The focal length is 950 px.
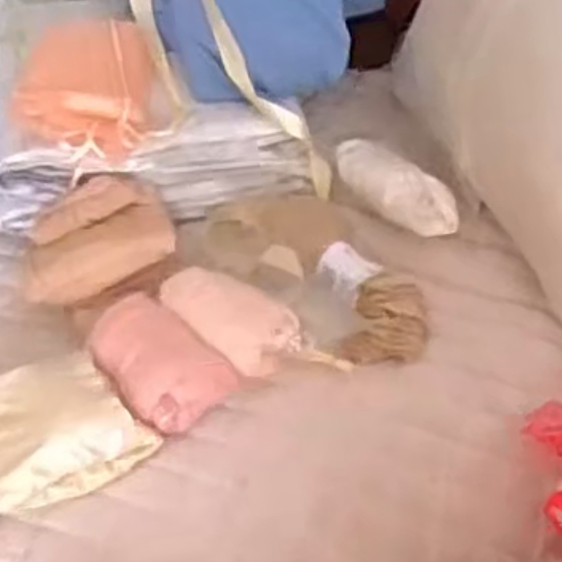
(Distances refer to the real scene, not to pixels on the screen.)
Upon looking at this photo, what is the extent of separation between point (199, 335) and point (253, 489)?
12.3cm

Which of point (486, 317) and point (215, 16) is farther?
point (215, 16)

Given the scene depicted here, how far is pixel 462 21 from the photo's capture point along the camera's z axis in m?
0.772

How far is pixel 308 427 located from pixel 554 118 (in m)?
0.288

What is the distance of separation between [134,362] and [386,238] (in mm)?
248

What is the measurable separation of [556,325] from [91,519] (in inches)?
15.13

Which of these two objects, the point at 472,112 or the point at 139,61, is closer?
the point at 472,112

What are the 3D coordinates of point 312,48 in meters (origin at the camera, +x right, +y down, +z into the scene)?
(0.029, -0.209, 0.859)

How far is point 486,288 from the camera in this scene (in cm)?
78.9

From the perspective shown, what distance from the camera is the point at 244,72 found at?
84.9 cm

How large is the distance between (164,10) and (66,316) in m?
0.298

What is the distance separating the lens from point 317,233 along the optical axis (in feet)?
2.652

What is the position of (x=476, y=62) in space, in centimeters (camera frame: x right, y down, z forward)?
(15.7, -17.5, 75.5)

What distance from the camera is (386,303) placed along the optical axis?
694 mm

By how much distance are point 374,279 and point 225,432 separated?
0.535 feet

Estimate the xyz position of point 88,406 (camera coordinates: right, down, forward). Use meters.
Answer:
(-0.129, 0.085, 0.652)

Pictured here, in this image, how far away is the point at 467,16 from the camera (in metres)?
0.767

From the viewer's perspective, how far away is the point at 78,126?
77.6cm

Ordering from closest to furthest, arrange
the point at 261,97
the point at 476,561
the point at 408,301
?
the point at 476,561, the point at 408,301, the point at 261,97

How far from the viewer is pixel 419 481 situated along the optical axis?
64.4 cm

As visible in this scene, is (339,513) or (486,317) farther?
(486,317)

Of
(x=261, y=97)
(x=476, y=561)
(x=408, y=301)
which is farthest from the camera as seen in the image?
(x=261, y=97)

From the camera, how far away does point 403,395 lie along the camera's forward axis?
669mm
